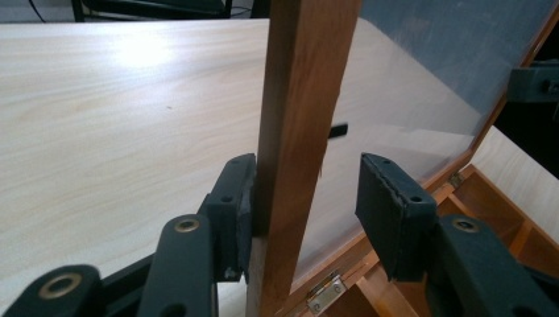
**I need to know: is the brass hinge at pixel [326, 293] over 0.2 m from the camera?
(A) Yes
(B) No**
(B) No

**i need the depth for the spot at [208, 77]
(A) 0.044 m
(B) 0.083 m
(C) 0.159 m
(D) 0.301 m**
(D) 0.301 m

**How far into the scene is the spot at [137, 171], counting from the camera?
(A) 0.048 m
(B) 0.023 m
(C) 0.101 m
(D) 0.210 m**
(D) 0.210 m

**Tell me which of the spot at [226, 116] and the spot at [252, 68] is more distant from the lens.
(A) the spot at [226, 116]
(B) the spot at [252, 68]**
(B) the spot at [252, 68]

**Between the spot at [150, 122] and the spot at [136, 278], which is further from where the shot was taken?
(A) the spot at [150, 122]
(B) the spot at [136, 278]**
(A) the spot at [150, 122]

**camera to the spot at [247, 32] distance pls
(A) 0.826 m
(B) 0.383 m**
(B) 0.383 m

